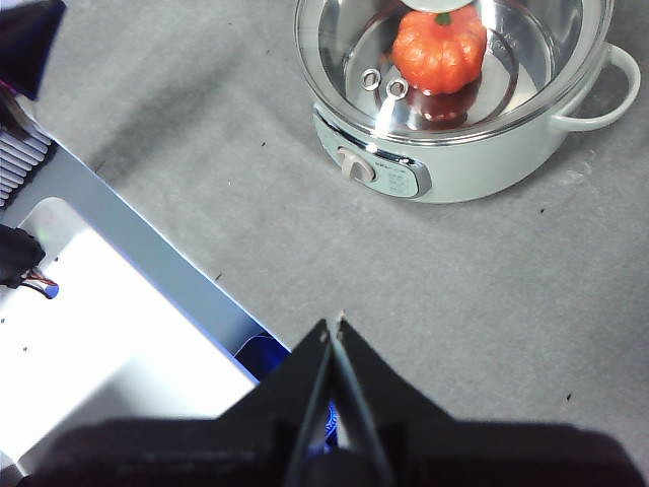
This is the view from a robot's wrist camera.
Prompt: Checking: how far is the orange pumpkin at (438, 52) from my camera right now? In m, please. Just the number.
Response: 0.387

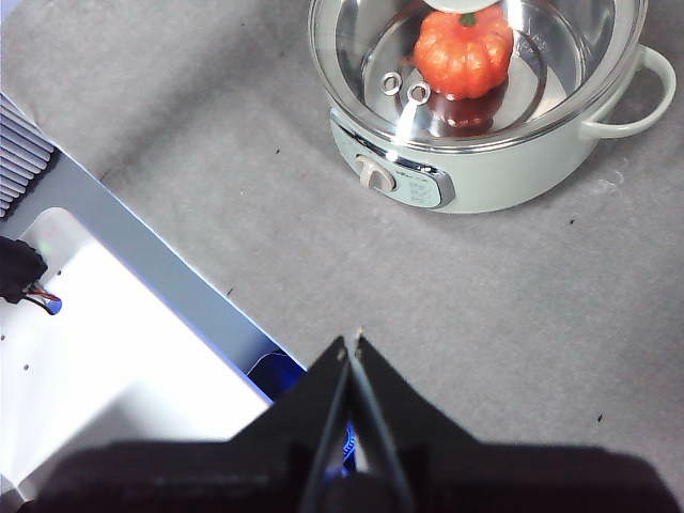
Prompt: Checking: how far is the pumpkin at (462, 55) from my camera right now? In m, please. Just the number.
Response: 0.386

